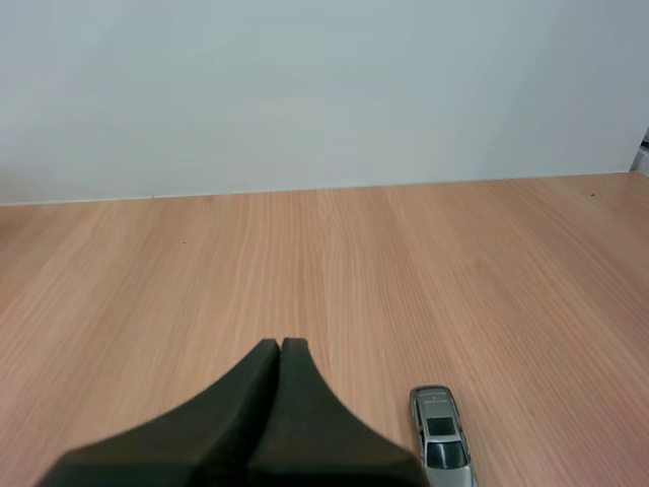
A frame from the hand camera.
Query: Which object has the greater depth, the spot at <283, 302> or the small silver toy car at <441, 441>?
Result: My answer is the spot at <283, 302>.
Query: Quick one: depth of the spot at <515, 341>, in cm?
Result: 28.2 cm, roughly.
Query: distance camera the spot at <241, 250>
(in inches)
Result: Looks like 15.1 in.
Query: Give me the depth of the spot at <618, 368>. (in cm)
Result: 26.1 cm from the camera.
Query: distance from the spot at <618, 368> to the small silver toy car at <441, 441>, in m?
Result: Around 0.150 m, point to point.
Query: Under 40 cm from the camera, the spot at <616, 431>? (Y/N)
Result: Y.
